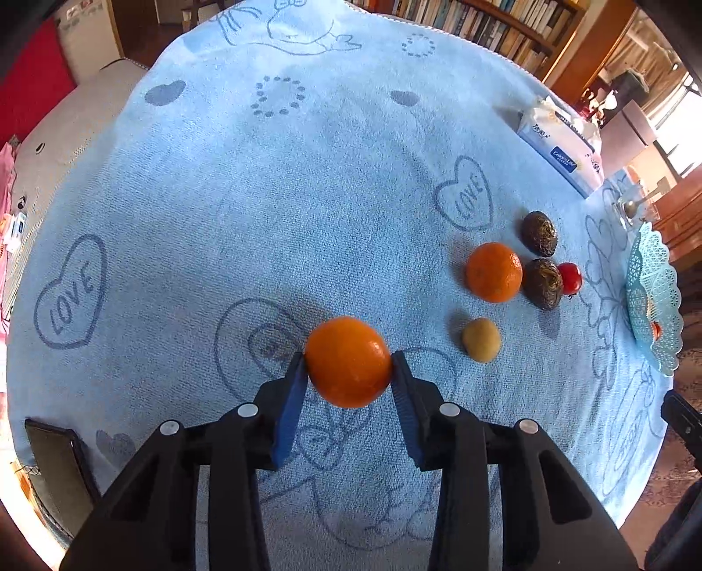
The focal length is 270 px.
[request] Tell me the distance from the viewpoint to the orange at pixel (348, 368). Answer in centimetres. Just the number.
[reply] 11
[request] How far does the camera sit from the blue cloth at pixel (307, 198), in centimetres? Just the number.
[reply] 17
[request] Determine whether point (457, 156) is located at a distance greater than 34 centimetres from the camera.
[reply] nope
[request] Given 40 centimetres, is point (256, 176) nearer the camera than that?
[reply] yep
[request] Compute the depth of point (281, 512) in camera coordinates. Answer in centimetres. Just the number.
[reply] 11
